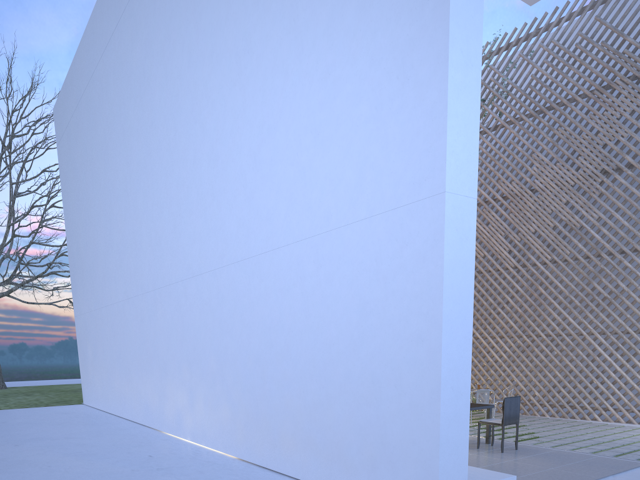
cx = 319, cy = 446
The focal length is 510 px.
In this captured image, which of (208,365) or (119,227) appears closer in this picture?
(208,365)

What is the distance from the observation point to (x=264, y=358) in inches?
132

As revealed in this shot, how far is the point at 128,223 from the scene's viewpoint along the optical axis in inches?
209

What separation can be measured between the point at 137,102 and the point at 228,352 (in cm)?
279

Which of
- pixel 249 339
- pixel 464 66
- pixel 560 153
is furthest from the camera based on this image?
pixel 560 153

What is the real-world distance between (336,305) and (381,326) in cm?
37

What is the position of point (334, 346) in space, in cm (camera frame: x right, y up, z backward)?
(7, 53, -272)

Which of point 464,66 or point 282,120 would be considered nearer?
point 464,66

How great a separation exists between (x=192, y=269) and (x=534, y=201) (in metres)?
3.86

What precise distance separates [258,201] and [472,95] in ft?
4.95

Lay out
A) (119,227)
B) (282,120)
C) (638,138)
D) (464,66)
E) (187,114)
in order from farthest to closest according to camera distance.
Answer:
1. (119,227)
2. (638,138)
3. (187,114)
4. (282,120)
5. (464,66)

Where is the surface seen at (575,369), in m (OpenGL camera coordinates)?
(2.73, 0.82, -5.50)

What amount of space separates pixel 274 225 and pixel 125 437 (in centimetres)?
277

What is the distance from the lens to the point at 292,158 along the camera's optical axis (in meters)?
2.82

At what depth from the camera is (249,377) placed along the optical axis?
3.54 metres

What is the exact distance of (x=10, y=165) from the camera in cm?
1146

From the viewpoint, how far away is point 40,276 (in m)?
12.4

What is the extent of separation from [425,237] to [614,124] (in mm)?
4307

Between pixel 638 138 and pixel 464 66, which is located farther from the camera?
pixel 638 138

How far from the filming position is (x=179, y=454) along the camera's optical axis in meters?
4.07

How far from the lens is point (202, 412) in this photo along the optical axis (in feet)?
14.1

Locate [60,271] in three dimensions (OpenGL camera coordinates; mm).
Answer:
(-6338, 4276, -12550)

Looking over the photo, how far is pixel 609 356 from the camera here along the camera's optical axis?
525 cm
